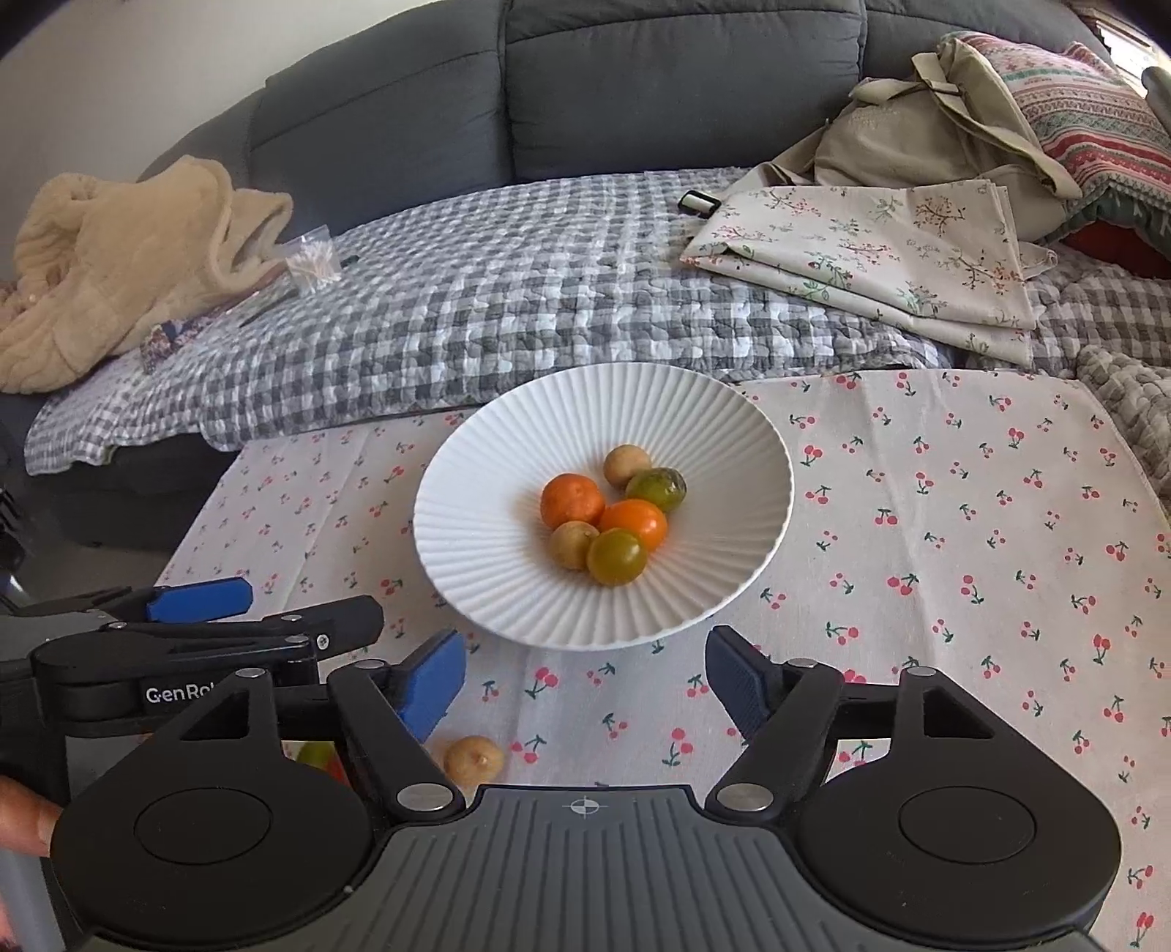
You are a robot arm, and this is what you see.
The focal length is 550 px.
**From the dark amber-green tomato at pixel (615, 560), how far is the green tomato at pixel (664, 487), in cm? Roughly is fine. Format: JSON**
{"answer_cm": 6}

**How wide is the dark amber-green tomato at pixel (615, 560), so I know how far to open the claw, in cm? Roughly is fine. Format: JSON**
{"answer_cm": 3}

